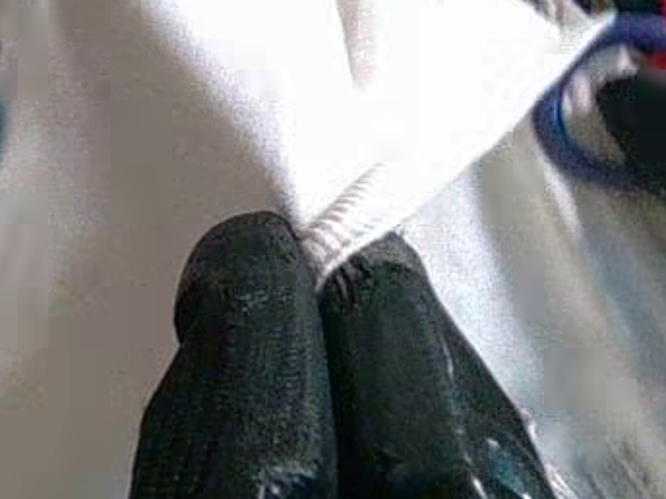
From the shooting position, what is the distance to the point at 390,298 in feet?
0.253

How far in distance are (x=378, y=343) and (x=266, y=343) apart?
1.1 cm

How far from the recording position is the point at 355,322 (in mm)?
77

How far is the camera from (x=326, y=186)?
9.3 cm

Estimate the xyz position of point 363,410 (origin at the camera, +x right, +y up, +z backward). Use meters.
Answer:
(0.002, -0.014, -0.069)

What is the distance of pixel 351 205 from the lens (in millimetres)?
90

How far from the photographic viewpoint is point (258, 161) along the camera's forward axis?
0.321ft

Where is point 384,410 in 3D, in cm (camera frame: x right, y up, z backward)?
(0.4, -1.3, -6.8)

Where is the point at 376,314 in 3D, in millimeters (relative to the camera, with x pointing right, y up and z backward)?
(4, -6, -76)

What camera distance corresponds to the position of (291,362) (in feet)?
0.219

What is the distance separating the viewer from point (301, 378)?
66 millimetres

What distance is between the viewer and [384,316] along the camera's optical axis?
0.076 metres

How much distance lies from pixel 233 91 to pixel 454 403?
0.061 metres

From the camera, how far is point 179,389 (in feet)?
0.219
